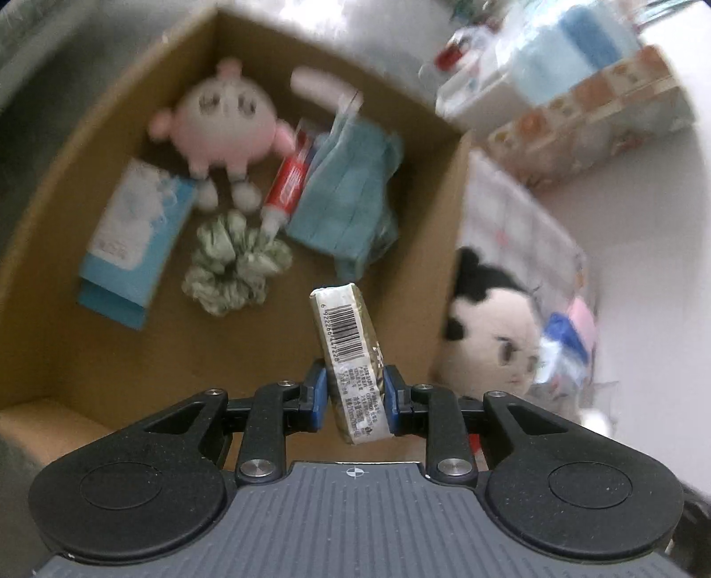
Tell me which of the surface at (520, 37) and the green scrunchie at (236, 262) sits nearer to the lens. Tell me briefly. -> the green scrunchie at (236, 262)
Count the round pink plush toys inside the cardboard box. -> There is one round pink plush toy in the box.
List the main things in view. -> cardboard box, pink plush toy, green scrunchie, red tube, blue-and-white packet, teal cloth item, wrapped bar with barcode, black-and-cream plush toy, gripper
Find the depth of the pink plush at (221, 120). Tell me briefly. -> I'd estimate 225 mm.
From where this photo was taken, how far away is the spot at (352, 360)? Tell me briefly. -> I'd say 128 mm.
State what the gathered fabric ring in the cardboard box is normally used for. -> tying back hair
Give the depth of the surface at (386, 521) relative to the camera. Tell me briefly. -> Approximately 45 mm.
